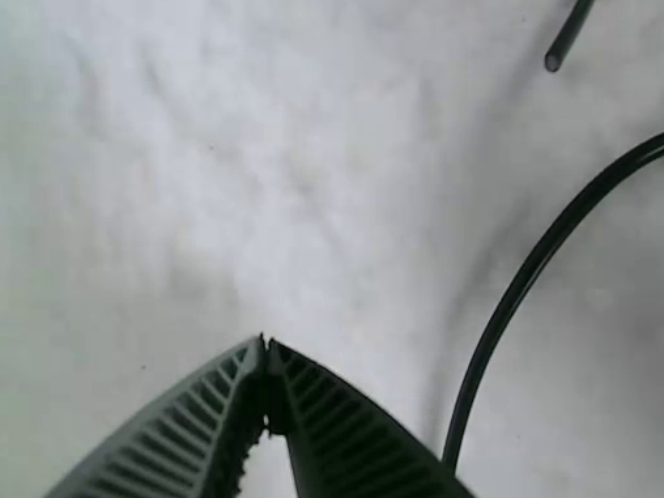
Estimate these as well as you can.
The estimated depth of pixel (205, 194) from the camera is 16.2 cm.
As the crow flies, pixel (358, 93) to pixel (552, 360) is 8.3 cm.
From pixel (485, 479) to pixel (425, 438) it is 1.7 cm.
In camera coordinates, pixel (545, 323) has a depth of 14.8 cm.
